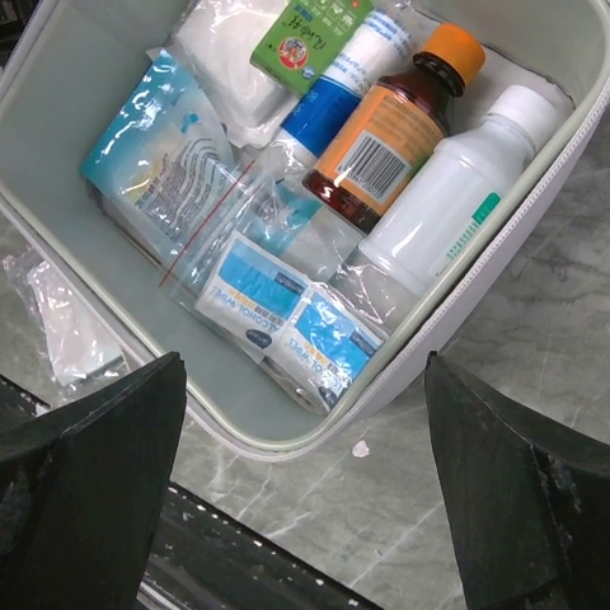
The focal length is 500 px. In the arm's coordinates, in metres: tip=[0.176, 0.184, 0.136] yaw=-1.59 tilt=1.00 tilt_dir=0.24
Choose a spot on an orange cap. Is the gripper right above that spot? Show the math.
Orange cap: at (449, 43)
Where the gripper would land: (403, 354)
Offset right in the image ~ 0.033 m
Offset up in the image ~ 0.142 m
Image right, in the arm's axes = (cos(yaw), sin(yaw)) = (cos(-1.59), sin(-1.59)) = (-0.019, -1.000)
Image up, in the arm's axes = (-sin(yaw), cos(yaw)) = (1.000, -0.019)
Move = offset right * image right + offset up * image up = 0.033 * (-0.019, -1.000) + 0.142 * (1.000, -0.019) = (0.141, -0.036) m
Goal = tip + move = (0.176, 0.184) + (0.141, -0.036) = (0.317, 0.148) m
Length of the move = sqrt(0.141**2 + (-0.036)**2) = 0.146 m
Lined up (within 0.02 m)? 0.146 >= 0.02, so no
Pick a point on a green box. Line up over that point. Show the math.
Green box: at (310, 31)
Where the gripper would land: (403, 354)
Offset right in the image ~ -0.036 m
Offset up in the image ~ 0.165 m
Image right, in the arm's axes = (cos(yaw), sin(yaw)) = (cos(-1.59), sin(-1.59)) = (-0.019, -1.000)
Image up, in the arm's axes = (-sin(yaw), cos(yaw)) = (1.000, -0.019)
Move = offset right * image right + offset up * image up = -0.036 * (-0.019, -1.000) + 0.165 * (1.000, -0.019) = (0.166, 0.033) m
Goal = tip + move = (0.176, 0.184) + (0.166, 0.033) = (0.342, 0.217) m
Length of the move = sqrt(0.166**2 + 0.033**2) = 0.169 m
Already lined up (within 0.02 m)? 0.169 >= 0.02, so no
